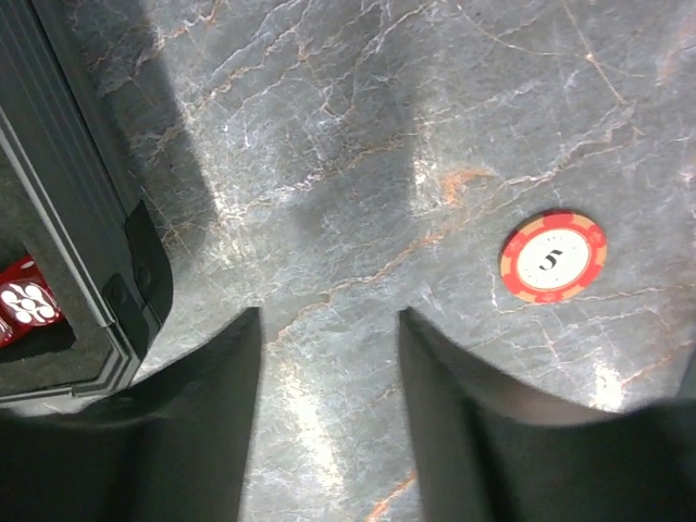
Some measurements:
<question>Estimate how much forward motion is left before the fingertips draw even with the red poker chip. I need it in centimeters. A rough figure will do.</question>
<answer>4</answer>
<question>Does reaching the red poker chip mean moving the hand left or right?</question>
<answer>right</answer>
